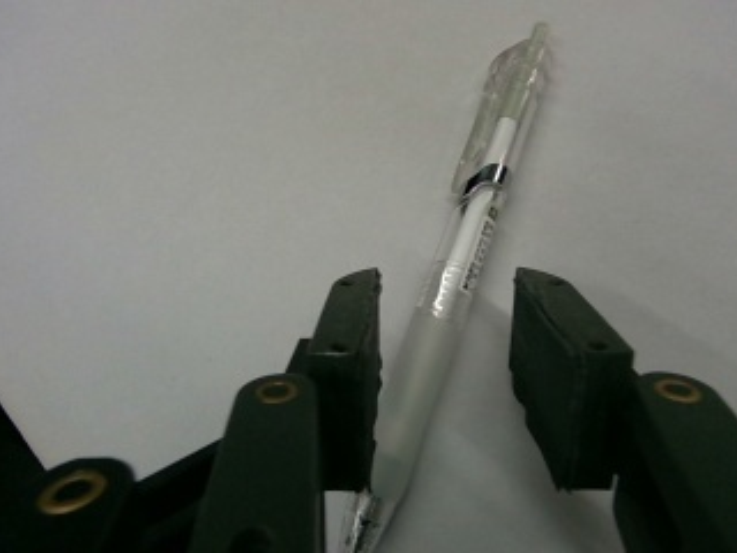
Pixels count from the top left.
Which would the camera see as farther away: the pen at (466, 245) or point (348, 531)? pen at (466, 245)
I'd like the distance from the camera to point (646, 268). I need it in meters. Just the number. 0.115
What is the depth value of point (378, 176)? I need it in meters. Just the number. 0.140
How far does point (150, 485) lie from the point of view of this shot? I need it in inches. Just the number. 2.5
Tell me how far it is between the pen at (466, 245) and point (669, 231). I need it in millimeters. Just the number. 49
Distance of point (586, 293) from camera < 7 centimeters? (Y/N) N.
